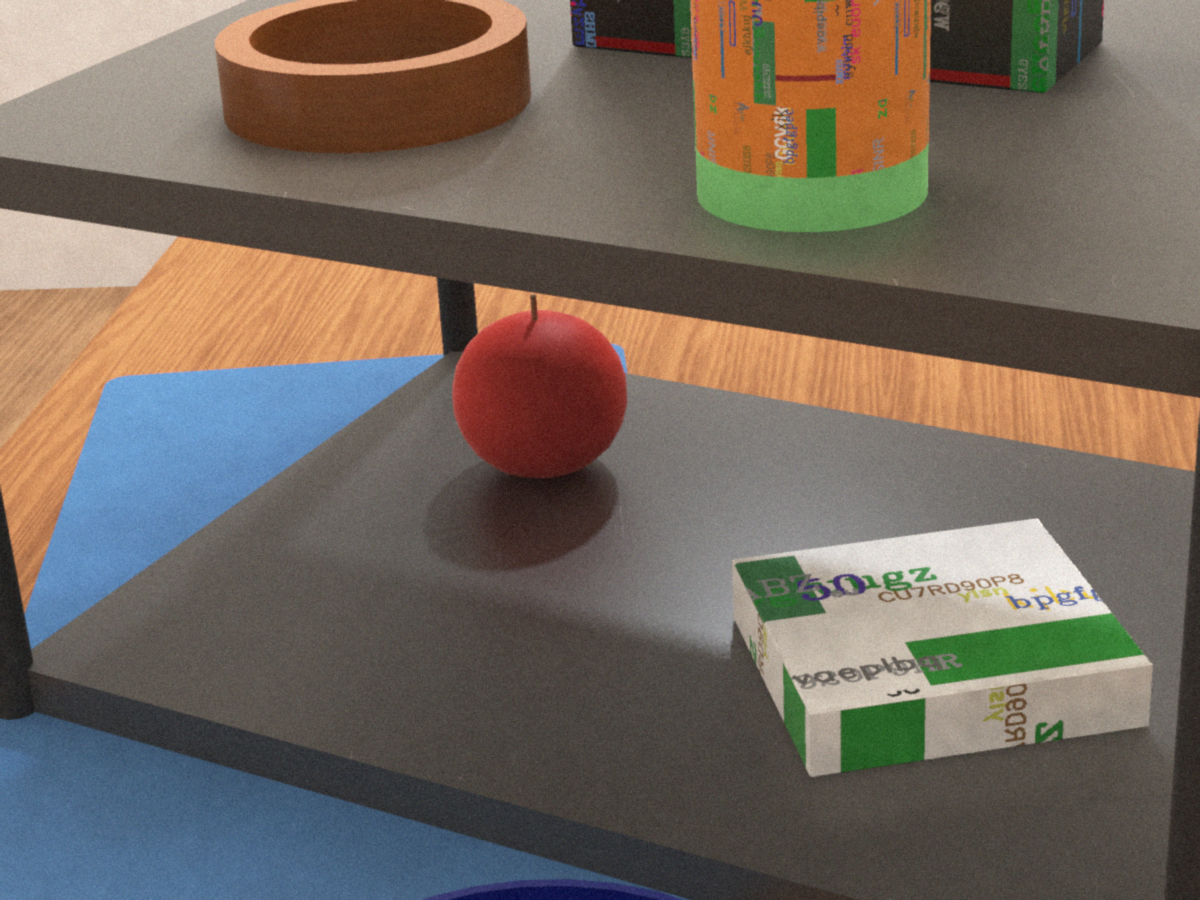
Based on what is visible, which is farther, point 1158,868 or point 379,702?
point 379,702

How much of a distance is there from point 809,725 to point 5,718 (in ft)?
0.94

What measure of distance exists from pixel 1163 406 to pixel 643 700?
0.34 m

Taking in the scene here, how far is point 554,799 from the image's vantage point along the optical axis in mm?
695

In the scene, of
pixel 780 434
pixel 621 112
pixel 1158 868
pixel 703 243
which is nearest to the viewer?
pixel 703 243

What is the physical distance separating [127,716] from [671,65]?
28.5cm

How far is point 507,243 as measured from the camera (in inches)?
23.91

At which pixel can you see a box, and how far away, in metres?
[936,647], 0.718 metres

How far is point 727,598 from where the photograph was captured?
80.1 centimetres

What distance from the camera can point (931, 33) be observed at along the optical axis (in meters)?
0.70

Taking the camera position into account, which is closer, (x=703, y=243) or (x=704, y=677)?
(x=703, y=243)

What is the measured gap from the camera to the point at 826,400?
99.4 centimetres

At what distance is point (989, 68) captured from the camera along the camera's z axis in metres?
0.69

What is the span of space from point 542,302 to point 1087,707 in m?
0.47

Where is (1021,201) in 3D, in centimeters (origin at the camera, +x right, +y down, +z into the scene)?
(11.3, -6.7, 60.5)

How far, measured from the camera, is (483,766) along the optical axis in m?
0.71

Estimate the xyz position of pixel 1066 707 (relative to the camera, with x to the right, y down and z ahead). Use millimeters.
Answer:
(146, 80, 705)

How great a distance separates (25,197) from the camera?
687 millimetres
